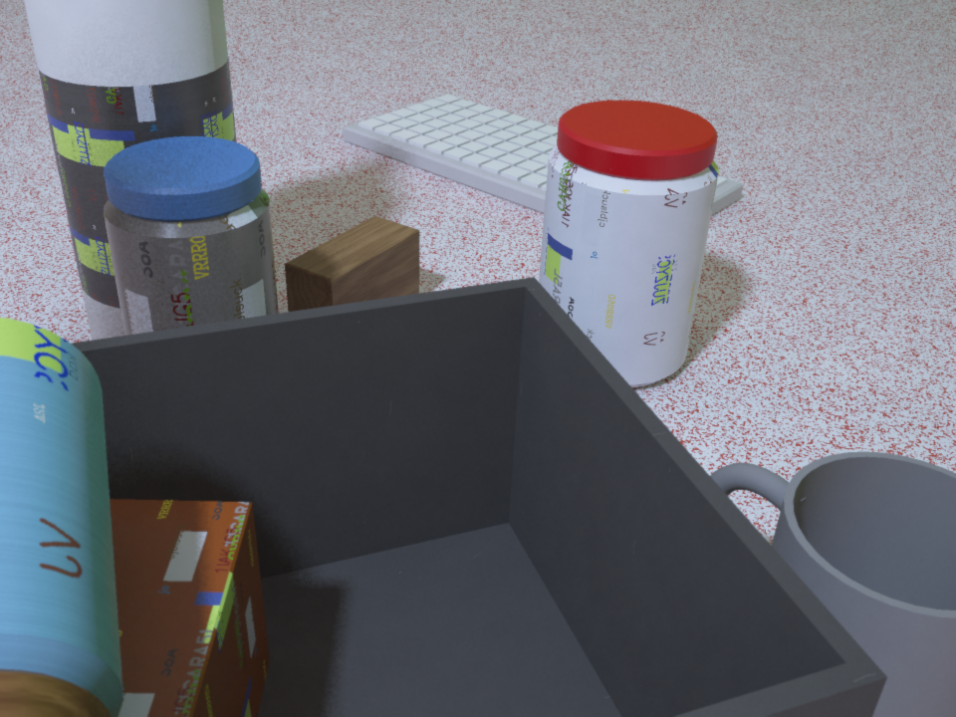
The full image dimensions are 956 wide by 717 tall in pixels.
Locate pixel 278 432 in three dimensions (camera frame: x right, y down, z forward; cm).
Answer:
(-7.4, 2.7, 36.6)

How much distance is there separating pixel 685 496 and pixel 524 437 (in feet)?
0.405

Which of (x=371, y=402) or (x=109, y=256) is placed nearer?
(x=371, y=402)

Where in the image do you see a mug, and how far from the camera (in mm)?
(880, 550), 369 mm

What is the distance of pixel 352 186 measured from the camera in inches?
29.59

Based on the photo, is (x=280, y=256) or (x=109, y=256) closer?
(x=109, y=256)

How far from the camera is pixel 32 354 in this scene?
10.23 inches

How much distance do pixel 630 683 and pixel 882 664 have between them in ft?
0.269

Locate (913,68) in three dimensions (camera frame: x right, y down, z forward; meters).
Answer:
(0.480, -0.320, 1.092)

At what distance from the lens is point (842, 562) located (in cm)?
37.5

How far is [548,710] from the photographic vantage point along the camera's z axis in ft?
1.152

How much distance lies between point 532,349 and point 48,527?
0.196 m

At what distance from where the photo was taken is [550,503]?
0.383 m

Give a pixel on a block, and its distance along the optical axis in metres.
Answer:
[357, 267], 0.535 metres

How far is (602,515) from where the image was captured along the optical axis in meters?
0.338

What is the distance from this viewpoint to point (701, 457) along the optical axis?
19.03 inches

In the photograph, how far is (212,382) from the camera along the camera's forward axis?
345mm

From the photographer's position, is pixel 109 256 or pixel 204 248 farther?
pixel 109 256

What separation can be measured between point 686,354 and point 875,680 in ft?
1.116
